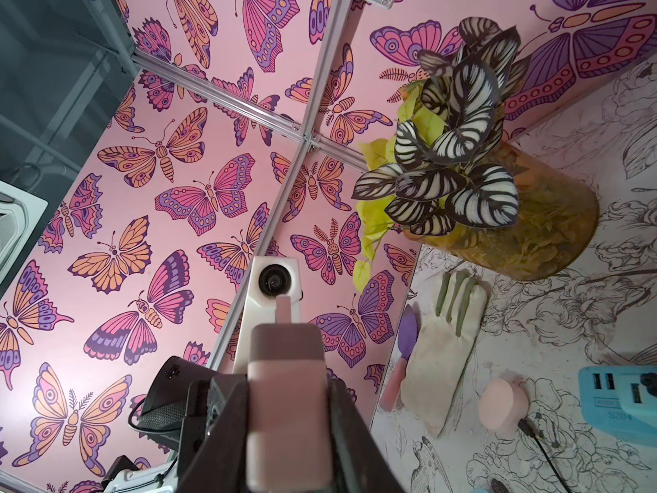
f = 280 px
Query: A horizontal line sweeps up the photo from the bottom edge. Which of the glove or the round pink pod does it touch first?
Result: the round pink pod
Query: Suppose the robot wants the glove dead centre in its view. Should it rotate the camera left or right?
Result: right
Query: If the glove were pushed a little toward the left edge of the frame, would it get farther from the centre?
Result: no
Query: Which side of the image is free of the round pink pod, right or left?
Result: left
